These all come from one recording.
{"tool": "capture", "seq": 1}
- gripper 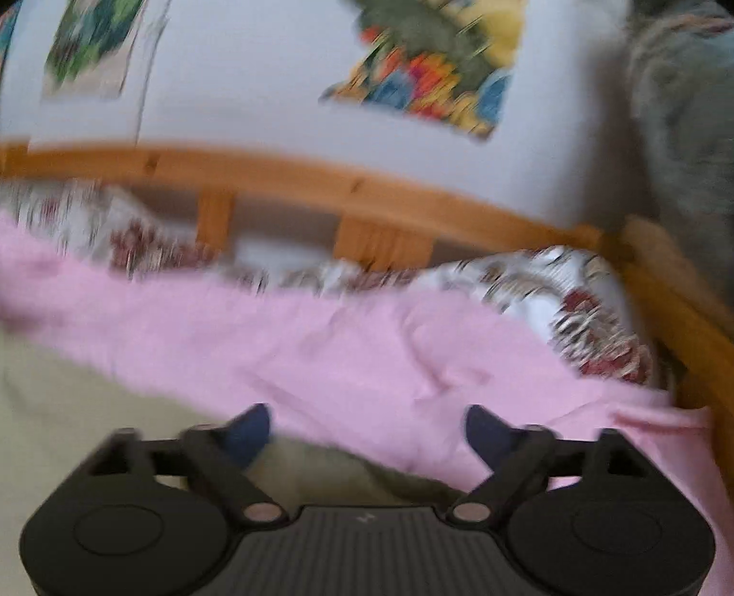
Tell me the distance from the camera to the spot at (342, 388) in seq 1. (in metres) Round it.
0.27 m
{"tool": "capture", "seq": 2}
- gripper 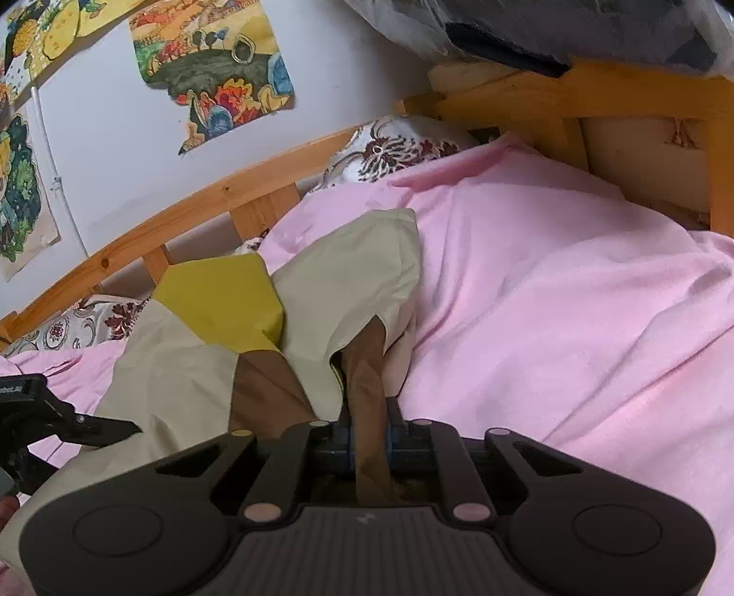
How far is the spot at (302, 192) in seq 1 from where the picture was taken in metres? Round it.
0.42 m
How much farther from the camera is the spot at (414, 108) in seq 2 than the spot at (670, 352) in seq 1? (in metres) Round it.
0.24 m
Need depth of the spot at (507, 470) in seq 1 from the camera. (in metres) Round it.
0.07 m
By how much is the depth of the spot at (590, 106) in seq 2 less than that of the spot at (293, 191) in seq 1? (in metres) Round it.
0.21 m
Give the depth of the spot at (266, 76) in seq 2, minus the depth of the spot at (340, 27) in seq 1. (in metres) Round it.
0.16 m
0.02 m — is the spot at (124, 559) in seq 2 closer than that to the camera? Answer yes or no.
No
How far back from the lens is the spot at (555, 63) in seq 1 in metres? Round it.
0.39 m
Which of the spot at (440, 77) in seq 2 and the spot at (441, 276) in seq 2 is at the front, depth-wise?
The spot at (441, 276) in seq 2
